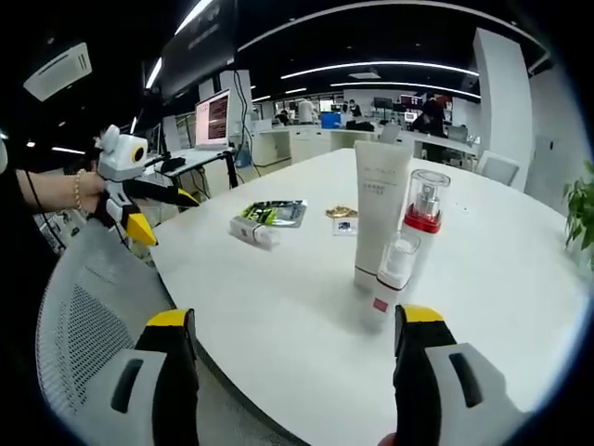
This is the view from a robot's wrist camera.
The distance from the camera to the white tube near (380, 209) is 19.1 centimeters.
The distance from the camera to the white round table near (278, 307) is 24.3 centimeters.
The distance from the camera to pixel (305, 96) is 511.7 centimeters.
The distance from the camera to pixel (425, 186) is 14.5 centimeters.
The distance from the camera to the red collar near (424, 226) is 15.0 centimeters.
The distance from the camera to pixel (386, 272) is 15.2 centimeters.
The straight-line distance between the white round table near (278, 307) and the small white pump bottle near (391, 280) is 15.3 centimeters.
